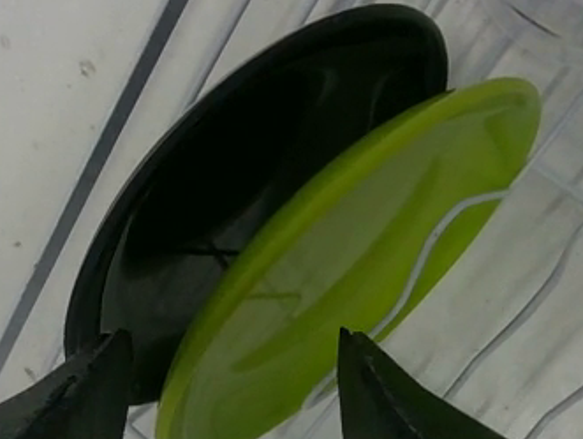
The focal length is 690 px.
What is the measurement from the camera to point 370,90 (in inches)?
7.50

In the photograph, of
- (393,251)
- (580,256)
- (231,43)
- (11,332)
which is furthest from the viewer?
(11,332)

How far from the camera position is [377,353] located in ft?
0.40

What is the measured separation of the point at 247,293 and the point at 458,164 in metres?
0.07

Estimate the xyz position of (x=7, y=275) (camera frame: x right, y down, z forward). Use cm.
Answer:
(-14.8, 2.9, 35.1)

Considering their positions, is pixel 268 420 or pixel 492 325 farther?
pixel 492 325

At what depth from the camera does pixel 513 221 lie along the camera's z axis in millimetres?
263

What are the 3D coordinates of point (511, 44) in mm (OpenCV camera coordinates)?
(79, -63, 253)

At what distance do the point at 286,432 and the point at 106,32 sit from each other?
7.81 inches

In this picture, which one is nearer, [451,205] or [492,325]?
[451,205]

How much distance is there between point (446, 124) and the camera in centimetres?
16.4

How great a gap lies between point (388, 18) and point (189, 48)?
0.14 meters

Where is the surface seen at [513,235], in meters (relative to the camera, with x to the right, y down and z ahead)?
(0.084, 0.006, 0.264)

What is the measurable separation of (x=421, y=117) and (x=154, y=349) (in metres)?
0.10

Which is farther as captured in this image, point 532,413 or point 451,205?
point 532,413

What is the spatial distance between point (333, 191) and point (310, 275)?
3.1 cm

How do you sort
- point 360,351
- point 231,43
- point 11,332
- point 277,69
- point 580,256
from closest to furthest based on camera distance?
point 360,351 < point 277,69 < point 580,256 < point 231,43 < point 11,332

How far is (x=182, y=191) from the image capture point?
169mm

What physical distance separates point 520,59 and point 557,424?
0.468ft

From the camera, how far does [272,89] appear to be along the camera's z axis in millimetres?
162

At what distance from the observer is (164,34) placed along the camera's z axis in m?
0.30

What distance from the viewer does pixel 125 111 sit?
1.018 ft

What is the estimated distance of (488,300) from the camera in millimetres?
272
